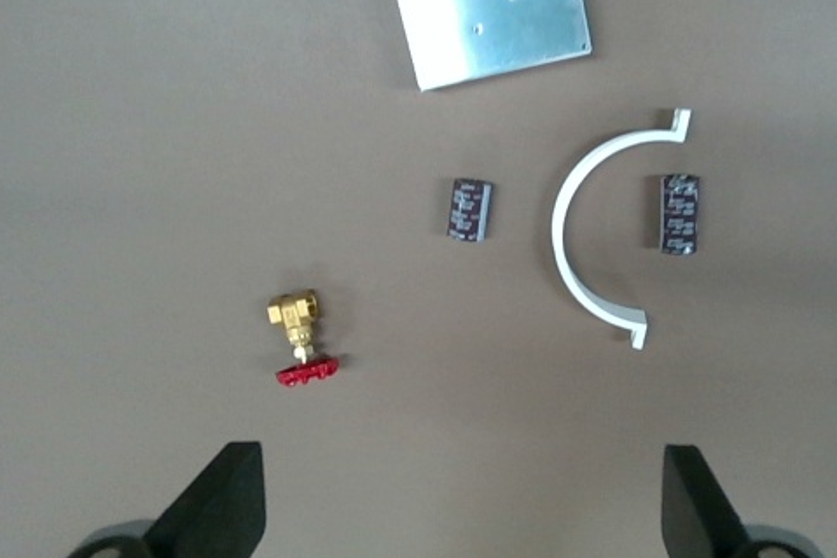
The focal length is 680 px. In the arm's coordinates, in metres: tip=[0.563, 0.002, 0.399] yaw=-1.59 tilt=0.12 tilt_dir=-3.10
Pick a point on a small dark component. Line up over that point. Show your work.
Small dark component: pixel (470, 193)
Where the gripper would land: (488, 205)
Offset right in the picture ≈ -0.013 m
Offset up in the picture ≈ 0.011 m
Picture right, in the arm's axes = (cos(yaw), sin(yaw)) = (cos(-1.59), sin(-1.59)) = (-0.019, -1.000)
Picture up, in the arm's axes = (-sin(yaw), cos(yaw)) = (1.000, -0.019)
Move = offset right · picture right + offset up · picture up = -0.013 · (-0.019, -1.000) + 0.011 · (1.000, -0.019) = (0.011, 0.013) m
Target = tip + move = (0.563, 0.002) + (0.011, 0.013) = (0.574, 0.015) m
Length of the move = √(0.011² + 0.013²) = 0.017 m
Lined up before moving (within 0.02 m)? 0.017 < 0.02, so yes
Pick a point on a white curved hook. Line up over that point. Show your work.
White curved hook: pixel (629, 319)
Where the gripper would land: (488, 205)
Offset right in the picture ≈ 0.116 m
Offset up in the picture ≈ -0.099 m
Picture right, in the arm's axes = (cos(yaw), sin(yaw)) = (cos(-1.59), sin(-1.59)) = (-0.019, -1.000)
Picture up, in the arm's axes = (-sin(yaw), cos(yaw)) = (1.000, -0.019)
Move = offset right · picture right + offset up · picture up = 0.116 · (-0.019, -1.000) + (-0.099) · (1.000, -0.019) = (-0.101, -0.114) m
Target = tip + move = (0.563, 0.002) + (-0.101, -0.114) = (0.462, -0.112) m
Length of the move = √((-0.101)² + (-0.114)²) = 0.152 m
Lined up before moving (within 0.02 m)? 0.152 ≥ 0.02, so no
